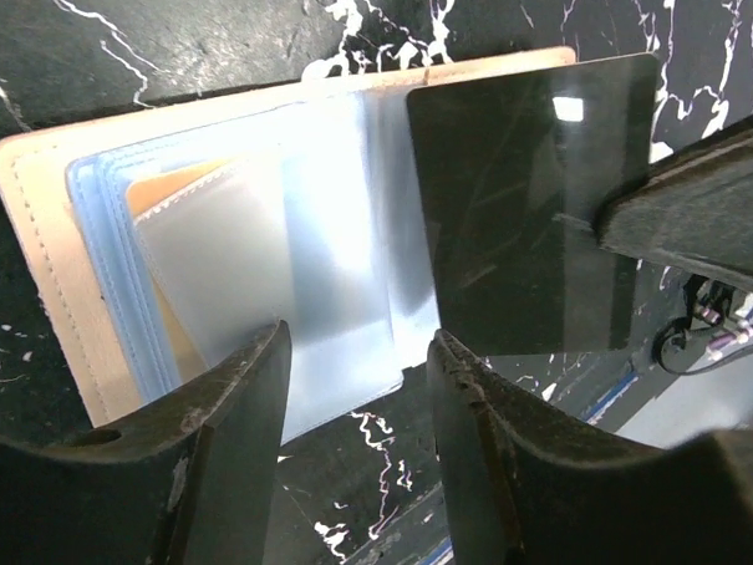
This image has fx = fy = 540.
How far laterally do the gripper fingers have to travel to be aligned with the dark grey VIP card located at column 532, row 141? Report lengths in millimetres. Return JSON. Use signs: + is right.
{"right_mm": 41}
How far laterally do the gripper fingers have to travel to be aligned with the beige cover located at column 29, row 159? Report lengths in millimetres. Return JSON. Use signs: + is right.
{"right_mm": -62}
Would a 40 millimetres advance of the TCP along its approach vector fall short of the dark grey VIP card located at column 532, row 141? Return JSON.
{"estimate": false}
